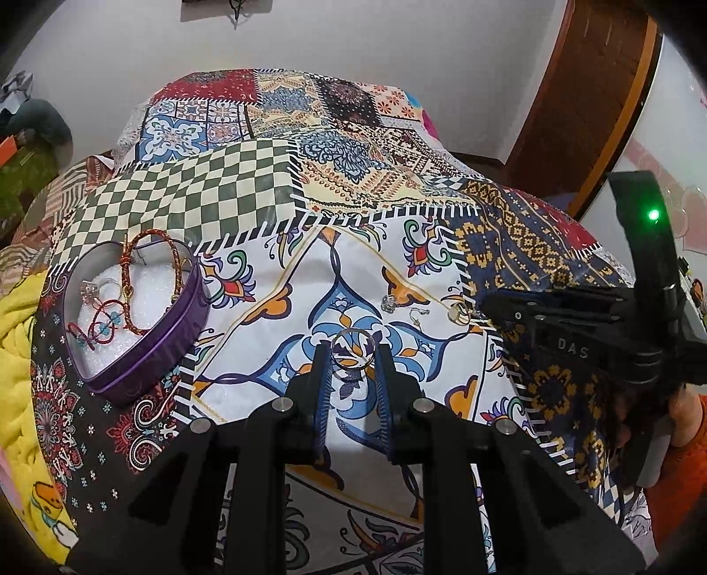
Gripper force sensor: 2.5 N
What depth would a depth sensor at the camera report for the patchwork cloth at column 274, row 186? Reply in plain English.

Maybe 7.3 inches.

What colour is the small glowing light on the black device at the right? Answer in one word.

Green

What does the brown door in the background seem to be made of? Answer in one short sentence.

The door seems to be made of wood.

What is the range offset of the spot at pixel column 435, row 90 behind the spot at column 416, row 315? Reply in plain English.

Depth difference is 44.6 inches.

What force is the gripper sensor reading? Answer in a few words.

2.5 N

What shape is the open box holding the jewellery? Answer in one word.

Heart

